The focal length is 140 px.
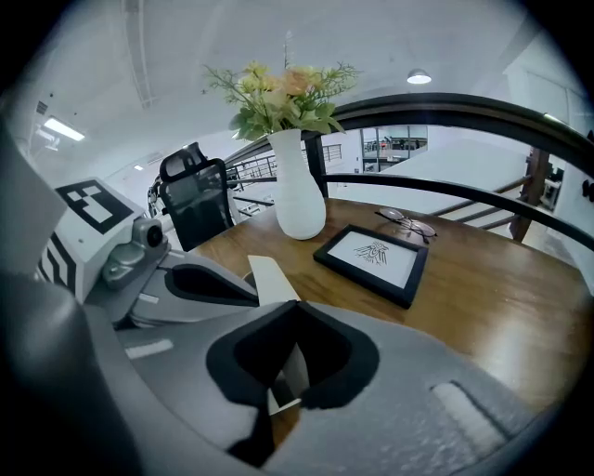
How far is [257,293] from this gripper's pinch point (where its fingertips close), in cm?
3.8

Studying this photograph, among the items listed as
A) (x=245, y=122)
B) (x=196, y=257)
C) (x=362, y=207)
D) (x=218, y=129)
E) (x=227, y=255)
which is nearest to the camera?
(x=196, y=257)

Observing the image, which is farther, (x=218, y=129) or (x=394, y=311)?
(x=218, y=129)

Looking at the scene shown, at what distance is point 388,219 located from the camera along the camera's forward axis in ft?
0.905

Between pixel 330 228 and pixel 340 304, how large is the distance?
17.7 cm

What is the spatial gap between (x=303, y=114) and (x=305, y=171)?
0.306ft

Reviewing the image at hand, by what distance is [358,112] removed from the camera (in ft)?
0.969

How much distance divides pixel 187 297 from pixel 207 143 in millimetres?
5311

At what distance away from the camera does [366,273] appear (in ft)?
0.552

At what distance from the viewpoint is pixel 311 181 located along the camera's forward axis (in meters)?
0.240

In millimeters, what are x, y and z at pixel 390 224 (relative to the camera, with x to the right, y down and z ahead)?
(195, -21, 262)

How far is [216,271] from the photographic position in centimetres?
12.4

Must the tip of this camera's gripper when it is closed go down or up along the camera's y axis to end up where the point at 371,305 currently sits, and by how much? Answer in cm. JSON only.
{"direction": "down", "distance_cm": 3.0}

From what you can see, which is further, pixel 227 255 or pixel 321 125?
pixel 227 255

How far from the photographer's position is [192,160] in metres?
0.690

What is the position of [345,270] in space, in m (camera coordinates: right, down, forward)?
(0.067, 0.048, 0.182)

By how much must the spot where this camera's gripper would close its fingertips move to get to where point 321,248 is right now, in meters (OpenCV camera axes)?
(0.049, -0.030, 0.124)

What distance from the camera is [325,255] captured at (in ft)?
0.709

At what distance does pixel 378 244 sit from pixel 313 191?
0.144 meters

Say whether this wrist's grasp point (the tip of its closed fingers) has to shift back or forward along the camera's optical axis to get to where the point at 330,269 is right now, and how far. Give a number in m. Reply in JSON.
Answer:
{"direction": "forward", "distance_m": 0.099}

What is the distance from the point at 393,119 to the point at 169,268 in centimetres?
50.7

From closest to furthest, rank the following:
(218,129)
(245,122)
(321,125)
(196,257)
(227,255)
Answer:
(196,257), (245,122), (321,125), (227,255), (218,129)

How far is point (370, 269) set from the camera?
17.7 centimetres

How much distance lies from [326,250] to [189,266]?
18.6 centimetres

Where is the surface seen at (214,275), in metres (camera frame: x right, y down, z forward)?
(-0.077, 0.039, 0.119)

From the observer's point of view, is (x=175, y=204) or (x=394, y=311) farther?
(x=175, y=204)

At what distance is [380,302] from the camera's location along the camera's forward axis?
14.3 cm
